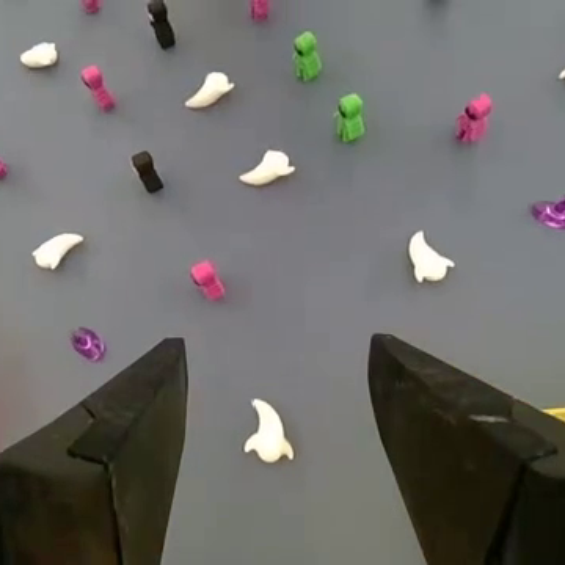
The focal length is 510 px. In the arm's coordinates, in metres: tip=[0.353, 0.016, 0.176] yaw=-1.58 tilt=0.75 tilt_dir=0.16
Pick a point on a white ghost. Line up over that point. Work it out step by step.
White ghost: at (269, 432)
Spot straight below the gripper: (299, 439)
Offset right in the image ≈ -0.015 m
Offset up in the image ≈ 0.003 m
Image right, in the arm's axes = (cos(yaw), sin(yaw)) = (cos(-1.58), sin(-1.58)) = (-0.009, -1.000)
Image up, in the arm's axes = (-sin(yaw), cos(yaw)) = (1.000, -0.009)
Move = offset right × image right + offset up × image up = -0.015 × (-0.009, -1.000) + 0.003 × (1.000, -0.009) = (0.003, 0.015) m
Target = tip + move = (0.353, 0.016) + (0.003, 0.015) = (0.356, 0.031) m
Length of the move = √(0.003² + 0.015²) = 0.015 m
Lined up before moving (within 0.02 m)? 0.015 < 0.02, so yes
